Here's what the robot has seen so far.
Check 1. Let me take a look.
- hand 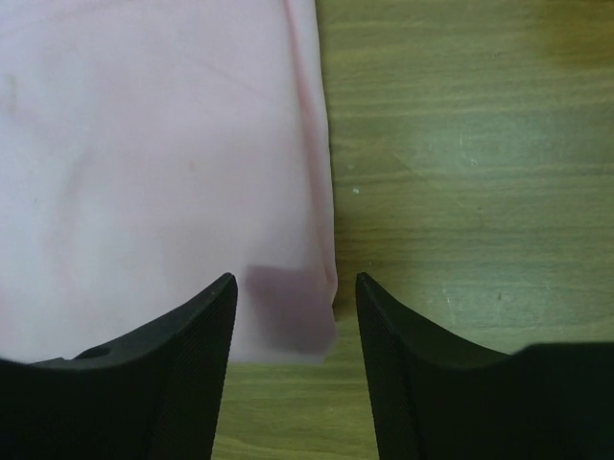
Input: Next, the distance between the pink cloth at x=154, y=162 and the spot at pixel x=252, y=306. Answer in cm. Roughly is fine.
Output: About 9 centimetres
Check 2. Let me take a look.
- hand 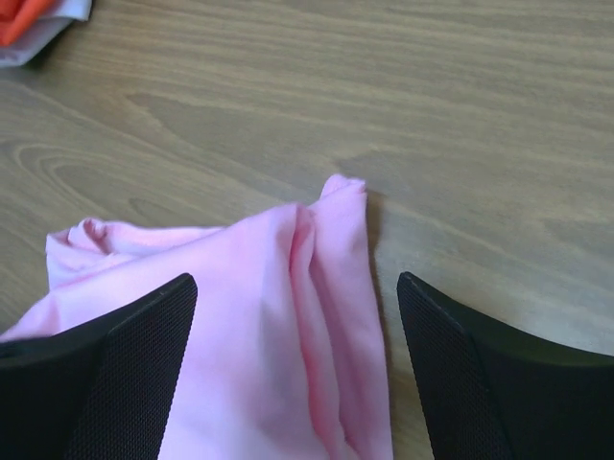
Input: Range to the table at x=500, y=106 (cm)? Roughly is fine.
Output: About 19 centimetres
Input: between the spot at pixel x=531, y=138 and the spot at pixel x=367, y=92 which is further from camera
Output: The spot at pixel x=367, y=92
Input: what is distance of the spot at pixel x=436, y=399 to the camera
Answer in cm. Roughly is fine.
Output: About 11 centimetres
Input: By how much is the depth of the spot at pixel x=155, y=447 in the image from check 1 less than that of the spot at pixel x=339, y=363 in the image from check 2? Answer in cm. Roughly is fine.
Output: 11 centimetres
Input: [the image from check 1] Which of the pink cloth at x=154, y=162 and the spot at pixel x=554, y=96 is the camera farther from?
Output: The pink cloth at x=154, y=162
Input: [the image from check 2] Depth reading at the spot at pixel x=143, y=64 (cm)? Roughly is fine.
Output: About 29 centimetres
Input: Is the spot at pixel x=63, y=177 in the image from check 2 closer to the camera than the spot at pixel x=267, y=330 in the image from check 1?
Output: No
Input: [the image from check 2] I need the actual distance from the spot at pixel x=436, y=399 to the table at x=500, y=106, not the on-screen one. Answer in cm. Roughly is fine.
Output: About 15 centimetres
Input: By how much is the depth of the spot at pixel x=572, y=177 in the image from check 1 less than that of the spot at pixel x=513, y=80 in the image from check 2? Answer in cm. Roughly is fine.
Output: 3 centimetres
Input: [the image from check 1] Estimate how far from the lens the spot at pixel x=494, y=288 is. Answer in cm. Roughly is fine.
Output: About 17 centimetres
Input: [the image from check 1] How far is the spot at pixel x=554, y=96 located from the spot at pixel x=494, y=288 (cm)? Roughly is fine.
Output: About 8 centimetres
